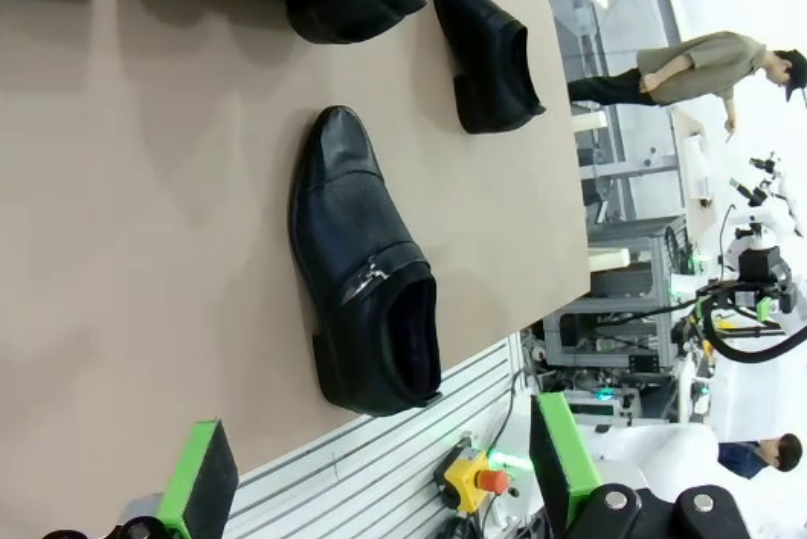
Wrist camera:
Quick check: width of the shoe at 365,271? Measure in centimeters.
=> roughly 9.9cm
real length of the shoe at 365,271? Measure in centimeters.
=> It's about 26.8cm long.
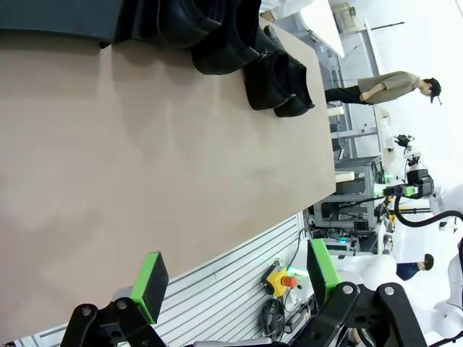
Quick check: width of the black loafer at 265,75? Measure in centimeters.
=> roughly 10.5cm
